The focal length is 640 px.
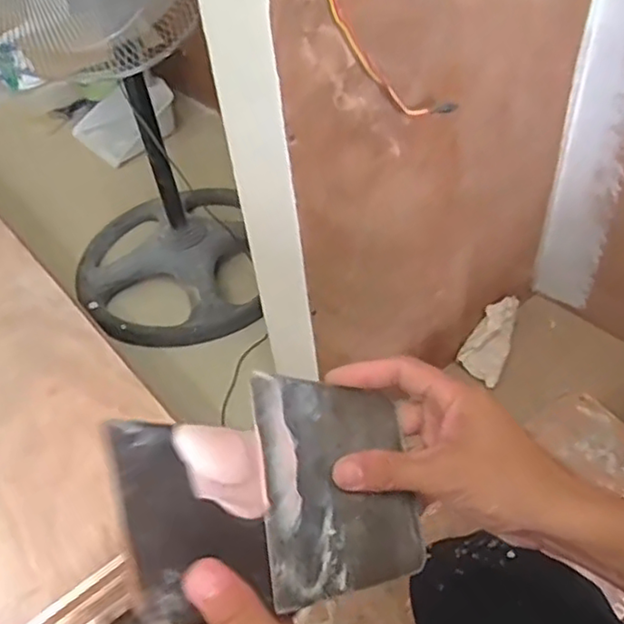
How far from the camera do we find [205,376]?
3.937ft

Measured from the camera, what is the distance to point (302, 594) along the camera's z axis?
328mm

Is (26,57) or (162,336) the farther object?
(26,57)

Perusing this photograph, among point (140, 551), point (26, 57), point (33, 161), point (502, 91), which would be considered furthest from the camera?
point (26, 57)

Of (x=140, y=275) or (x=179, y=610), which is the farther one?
(x=140, y=275)

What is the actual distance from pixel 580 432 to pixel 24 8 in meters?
2.126

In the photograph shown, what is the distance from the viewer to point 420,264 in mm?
945

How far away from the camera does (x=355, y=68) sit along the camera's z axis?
2.081 ft

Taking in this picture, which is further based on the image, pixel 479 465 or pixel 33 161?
pixel 33 161

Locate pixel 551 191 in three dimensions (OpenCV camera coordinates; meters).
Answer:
(0.411, -0.205, 1.101)

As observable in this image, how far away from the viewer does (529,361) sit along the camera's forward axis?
1.219 meters

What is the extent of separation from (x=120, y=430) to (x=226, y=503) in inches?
2.62

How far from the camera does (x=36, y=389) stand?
102.3 cm

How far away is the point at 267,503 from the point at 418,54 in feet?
1.782

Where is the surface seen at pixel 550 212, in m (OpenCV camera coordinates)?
(0.426, -0.177, 1.145)

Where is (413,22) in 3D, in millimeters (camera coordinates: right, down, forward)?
(105, -300, 672)

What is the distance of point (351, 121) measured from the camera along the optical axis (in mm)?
678

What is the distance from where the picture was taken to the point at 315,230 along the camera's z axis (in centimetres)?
73.1

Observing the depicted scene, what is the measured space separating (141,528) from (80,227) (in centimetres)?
148.0

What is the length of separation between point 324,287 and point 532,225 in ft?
1.703

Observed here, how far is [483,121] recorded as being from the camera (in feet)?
2.833

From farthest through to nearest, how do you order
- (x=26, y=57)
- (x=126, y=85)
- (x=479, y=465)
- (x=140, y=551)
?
(x=26, y=57)
(x=126, y=85)
(x=479, y=465)
(x=140, y=551)

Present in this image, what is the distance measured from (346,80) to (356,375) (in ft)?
1.175
